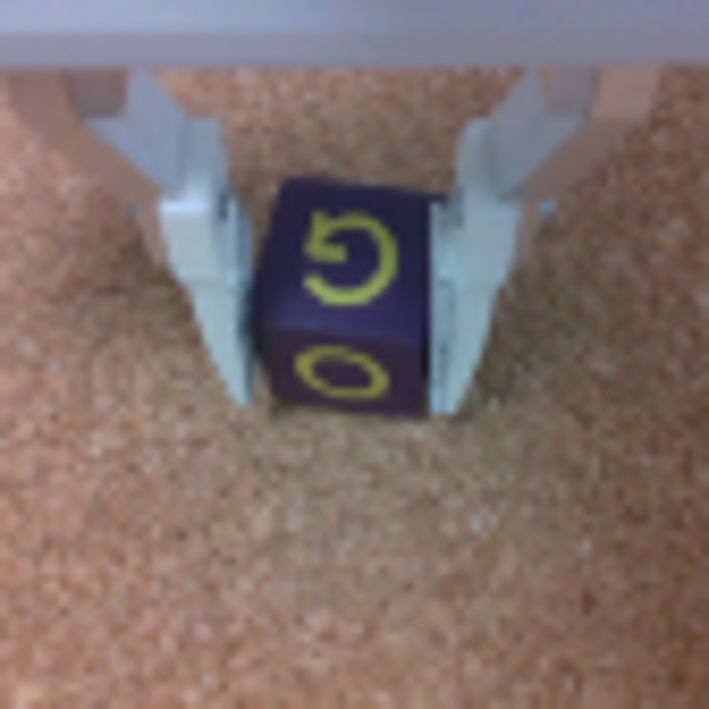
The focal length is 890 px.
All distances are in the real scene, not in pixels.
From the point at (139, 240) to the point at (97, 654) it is 9.9 cm.
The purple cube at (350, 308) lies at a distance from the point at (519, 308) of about 5.0 cm.
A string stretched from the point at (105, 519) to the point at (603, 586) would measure 10.3 cm.
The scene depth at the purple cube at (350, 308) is 17.4 cm.
